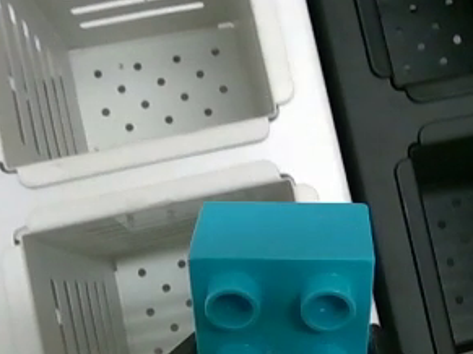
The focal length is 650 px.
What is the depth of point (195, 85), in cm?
28.5
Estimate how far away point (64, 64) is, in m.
0.26
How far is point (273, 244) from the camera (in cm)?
11.4
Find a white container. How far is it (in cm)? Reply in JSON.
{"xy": [114, 18], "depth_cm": 25.5}
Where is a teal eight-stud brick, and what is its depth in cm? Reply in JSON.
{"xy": [280, 268], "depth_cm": 11.2}
